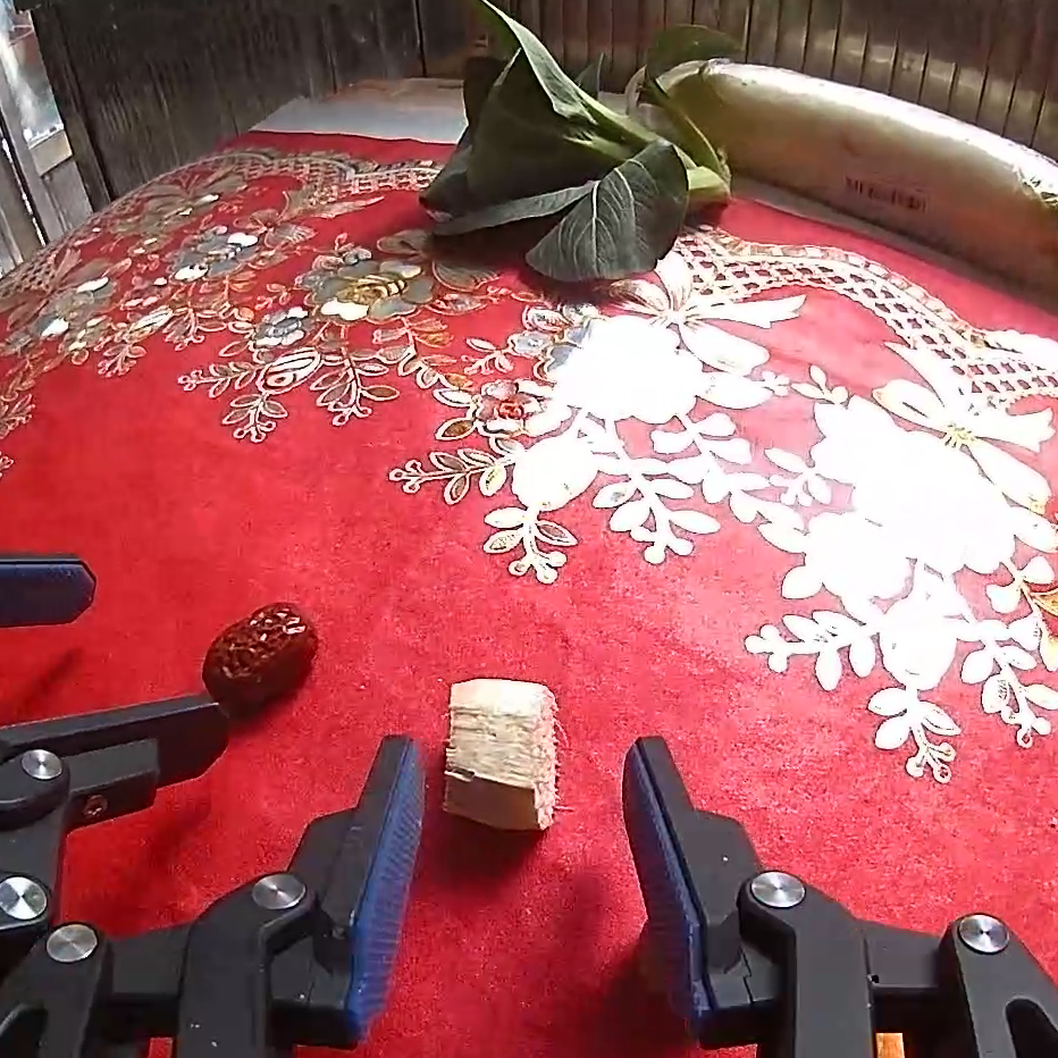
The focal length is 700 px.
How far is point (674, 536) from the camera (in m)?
0.18
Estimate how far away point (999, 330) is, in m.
0.23
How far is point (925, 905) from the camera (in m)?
0.12
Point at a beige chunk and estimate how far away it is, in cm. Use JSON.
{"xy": [498, 756], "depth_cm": 12.3}
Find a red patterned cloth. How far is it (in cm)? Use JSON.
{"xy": [952, 597], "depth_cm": 16.1}
